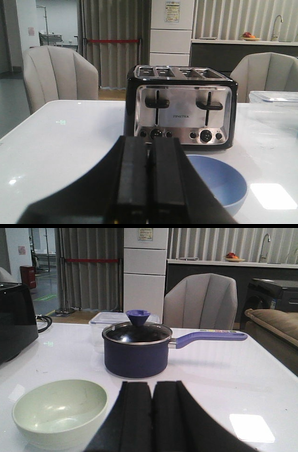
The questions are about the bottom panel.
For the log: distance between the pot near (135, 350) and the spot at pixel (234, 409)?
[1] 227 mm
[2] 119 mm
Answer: 1
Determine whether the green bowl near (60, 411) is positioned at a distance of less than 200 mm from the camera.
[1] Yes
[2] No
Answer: 2
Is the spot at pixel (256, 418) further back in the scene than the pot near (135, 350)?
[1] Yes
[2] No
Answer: 2
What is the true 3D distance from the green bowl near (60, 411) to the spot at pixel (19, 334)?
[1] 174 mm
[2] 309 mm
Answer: 2
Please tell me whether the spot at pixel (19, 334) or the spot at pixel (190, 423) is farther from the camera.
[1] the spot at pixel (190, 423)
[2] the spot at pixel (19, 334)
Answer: 2
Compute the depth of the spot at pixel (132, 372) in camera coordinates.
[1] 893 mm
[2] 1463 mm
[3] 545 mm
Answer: 3
